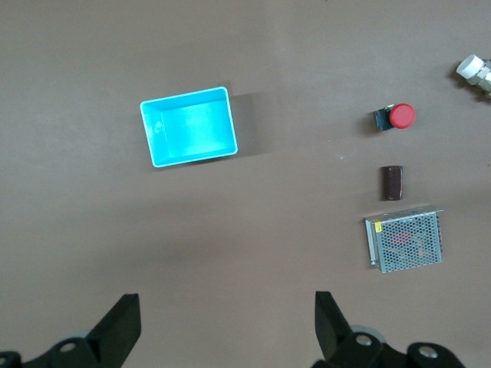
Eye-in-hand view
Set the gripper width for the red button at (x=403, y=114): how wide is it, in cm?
roughly 4.1 cm
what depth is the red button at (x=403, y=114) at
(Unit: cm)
roughly 46.0 cm
